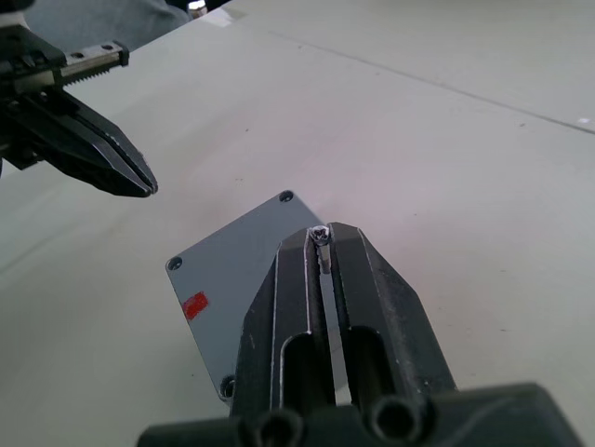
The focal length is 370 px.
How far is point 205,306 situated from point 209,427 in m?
0.097

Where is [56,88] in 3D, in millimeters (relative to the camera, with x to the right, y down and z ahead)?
(-121, -66, 175)

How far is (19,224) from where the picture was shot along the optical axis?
28.1 cm

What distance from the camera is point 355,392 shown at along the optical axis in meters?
0.062

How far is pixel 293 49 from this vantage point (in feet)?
1.364

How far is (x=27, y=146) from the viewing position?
0.179 metres

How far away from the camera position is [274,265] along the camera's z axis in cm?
8.1

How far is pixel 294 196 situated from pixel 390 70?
0.244 meters

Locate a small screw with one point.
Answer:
(320, 232)

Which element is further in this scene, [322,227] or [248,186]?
[248,186]

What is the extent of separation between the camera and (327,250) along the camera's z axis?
9.1 centimetres

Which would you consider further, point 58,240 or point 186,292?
point 58,240

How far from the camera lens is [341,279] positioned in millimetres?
71

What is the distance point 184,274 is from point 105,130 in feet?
0.266

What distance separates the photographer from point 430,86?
321 mm

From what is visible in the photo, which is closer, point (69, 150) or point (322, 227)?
point (322, 227)

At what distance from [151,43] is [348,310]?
0.565m

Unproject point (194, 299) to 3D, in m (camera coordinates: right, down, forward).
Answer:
(-0.043, 0.031, 0.147)
